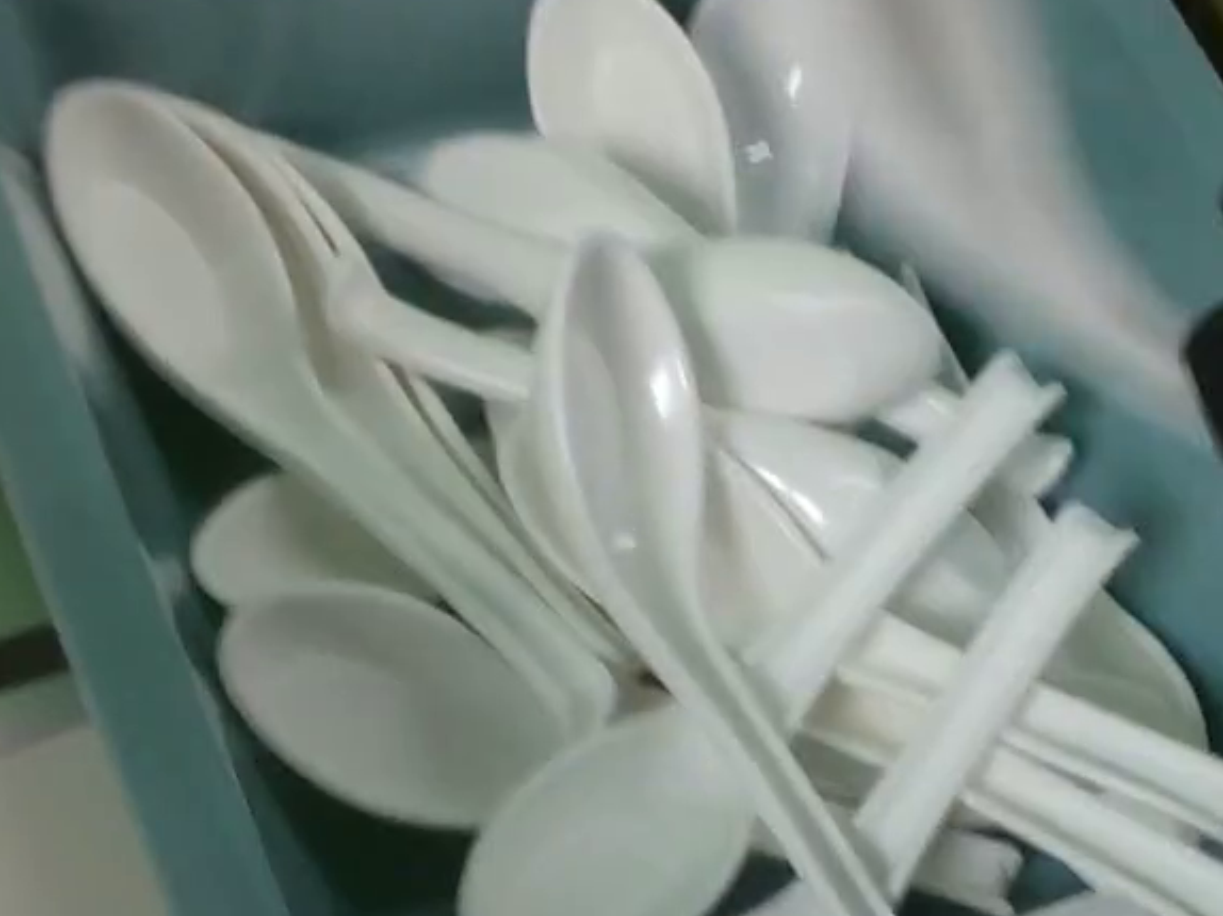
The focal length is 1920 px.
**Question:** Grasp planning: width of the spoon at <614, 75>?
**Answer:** approx. 3.1cm

